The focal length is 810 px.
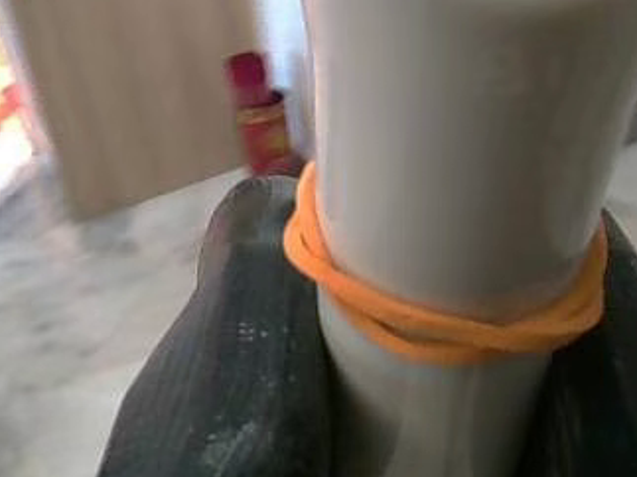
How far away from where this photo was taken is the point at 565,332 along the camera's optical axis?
5.9 cm

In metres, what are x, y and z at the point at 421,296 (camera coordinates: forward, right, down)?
(0.060, 0.008, 0.004)

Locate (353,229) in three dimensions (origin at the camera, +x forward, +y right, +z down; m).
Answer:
(0.058, 0.003, -0.001)

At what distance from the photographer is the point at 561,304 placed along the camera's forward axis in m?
0.060

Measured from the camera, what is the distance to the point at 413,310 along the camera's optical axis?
6.0 cm

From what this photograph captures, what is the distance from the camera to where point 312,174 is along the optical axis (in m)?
0.067

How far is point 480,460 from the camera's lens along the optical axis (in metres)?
0.071

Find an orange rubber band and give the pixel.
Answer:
(438, 316)

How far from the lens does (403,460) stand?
0.236 feet

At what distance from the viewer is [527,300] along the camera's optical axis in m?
0.060

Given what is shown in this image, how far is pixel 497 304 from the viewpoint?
0.196 feet
